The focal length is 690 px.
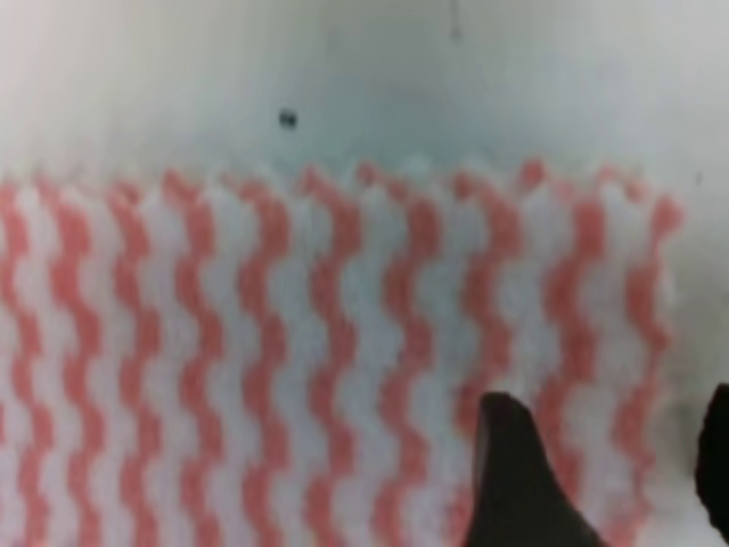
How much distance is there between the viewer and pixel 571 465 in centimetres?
12.7

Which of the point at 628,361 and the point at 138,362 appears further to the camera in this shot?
the point at 138,362

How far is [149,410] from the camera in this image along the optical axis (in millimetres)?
150

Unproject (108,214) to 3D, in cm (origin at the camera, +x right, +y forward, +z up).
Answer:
(-5.2, 15.0, 1.7)

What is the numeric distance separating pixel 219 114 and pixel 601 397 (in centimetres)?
9.3

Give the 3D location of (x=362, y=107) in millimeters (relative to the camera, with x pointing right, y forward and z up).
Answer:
(2, 135, 36)

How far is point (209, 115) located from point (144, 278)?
37mm

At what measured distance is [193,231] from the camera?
14.5 cm

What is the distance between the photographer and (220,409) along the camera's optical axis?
0.146m

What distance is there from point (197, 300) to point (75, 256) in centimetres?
3.0

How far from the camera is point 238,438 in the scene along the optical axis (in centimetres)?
14.5

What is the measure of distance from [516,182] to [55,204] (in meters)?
0.099

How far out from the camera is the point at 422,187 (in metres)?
0.133

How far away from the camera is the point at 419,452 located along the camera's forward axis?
0.443 ft

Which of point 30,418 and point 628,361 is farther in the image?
point 30,418

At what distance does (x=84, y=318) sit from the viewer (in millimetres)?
152

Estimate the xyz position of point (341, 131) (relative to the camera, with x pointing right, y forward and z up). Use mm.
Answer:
(-2, 137, 32)

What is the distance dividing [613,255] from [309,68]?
0.068 metres

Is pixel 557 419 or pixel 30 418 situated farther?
pixel 30 418

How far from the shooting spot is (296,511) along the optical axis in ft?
0.469

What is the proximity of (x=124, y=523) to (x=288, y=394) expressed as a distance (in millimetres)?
49
